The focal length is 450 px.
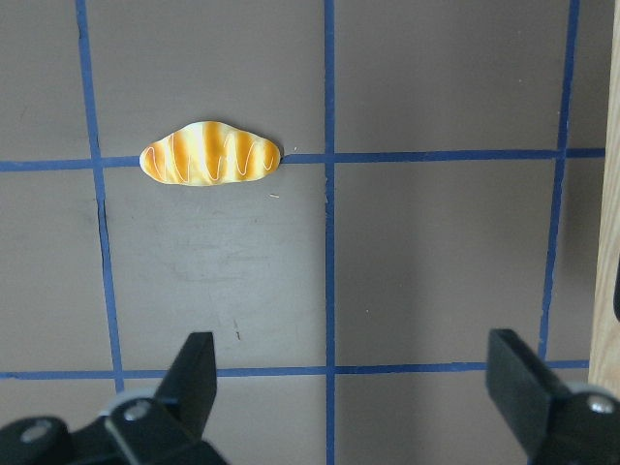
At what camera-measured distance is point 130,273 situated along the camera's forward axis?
1.591 feet

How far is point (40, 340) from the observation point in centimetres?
49.9

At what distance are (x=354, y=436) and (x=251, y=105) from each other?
38.8 centimetres

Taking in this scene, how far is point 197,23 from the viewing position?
43.5cm

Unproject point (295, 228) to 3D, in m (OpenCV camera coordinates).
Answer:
(-0.023, -0.003, 0.477)

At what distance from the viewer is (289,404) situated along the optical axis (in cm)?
51.9

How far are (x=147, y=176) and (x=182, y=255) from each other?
89 millimetres

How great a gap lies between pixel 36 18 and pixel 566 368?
66.4 cm

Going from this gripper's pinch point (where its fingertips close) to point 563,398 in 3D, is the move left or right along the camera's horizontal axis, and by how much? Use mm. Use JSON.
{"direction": "right", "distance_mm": 46}

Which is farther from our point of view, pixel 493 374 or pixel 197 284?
pixel 197 284

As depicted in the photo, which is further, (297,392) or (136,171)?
(297,392)

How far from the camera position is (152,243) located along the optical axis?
1.570ft

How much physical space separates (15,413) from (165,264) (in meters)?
0.256

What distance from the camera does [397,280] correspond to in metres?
0.490

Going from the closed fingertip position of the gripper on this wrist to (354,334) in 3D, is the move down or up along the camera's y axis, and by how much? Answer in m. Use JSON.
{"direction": "down", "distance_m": 0.076}

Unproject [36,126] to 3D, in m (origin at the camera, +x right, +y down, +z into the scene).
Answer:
(-0.282, -0.105, 0.453)

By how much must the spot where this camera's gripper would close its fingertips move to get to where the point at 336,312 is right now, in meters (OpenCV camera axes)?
(0.009, 0.051, 0.338)

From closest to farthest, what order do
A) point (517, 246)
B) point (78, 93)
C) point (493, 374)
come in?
point (493, 374) < point (78, 93) < point (517, 246)

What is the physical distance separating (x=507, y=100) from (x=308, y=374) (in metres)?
0.359

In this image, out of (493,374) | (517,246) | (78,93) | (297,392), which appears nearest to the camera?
(493,374)

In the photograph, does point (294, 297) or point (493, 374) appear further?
point (294, 297)

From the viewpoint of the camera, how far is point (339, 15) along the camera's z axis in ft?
1.427

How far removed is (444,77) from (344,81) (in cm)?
9.9

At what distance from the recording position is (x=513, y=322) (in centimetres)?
50.1

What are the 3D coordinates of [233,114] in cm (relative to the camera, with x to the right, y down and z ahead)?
(-8.4, -11.6, 45.2)

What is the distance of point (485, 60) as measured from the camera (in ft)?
1.459

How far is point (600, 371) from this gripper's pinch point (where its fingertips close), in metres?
0.272
